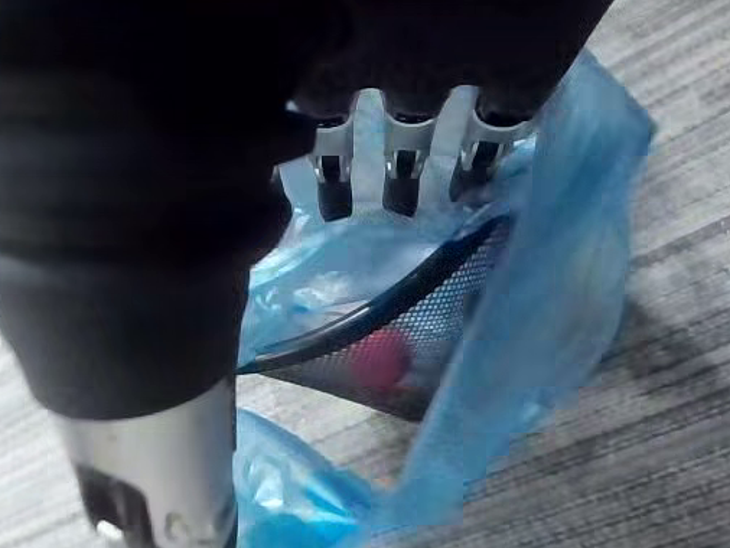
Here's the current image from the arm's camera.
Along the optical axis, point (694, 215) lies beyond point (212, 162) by 32.8 cm.
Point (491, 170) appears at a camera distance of 17.1 cm.
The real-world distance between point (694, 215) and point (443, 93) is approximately 38.8 cm.
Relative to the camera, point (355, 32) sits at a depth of 6.1 cm.
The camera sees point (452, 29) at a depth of 6.7 cm.
